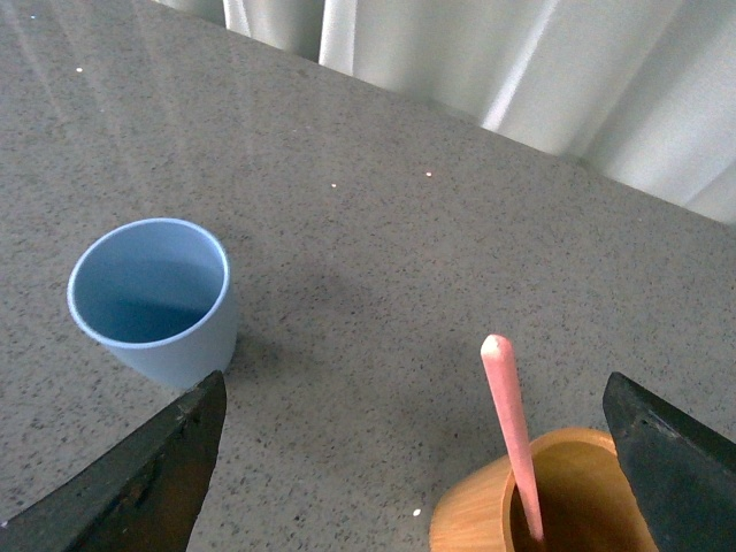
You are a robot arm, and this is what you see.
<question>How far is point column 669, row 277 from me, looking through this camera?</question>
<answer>Around 16.0in.</answer>
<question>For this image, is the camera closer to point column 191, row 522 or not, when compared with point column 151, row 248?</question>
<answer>Yes.</answer>
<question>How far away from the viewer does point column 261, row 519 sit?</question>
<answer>Around 10.7in.</answer>
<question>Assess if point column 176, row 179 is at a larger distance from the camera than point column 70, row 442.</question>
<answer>Yes.</answer>
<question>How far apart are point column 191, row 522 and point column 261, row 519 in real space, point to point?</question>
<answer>Around 8.4in.</answer>
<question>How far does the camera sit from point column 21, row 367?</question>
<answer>Around 11.9in.</answer>
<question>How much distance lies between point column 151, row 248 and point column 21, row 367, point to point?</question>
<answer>Around 5.5in.</answer>
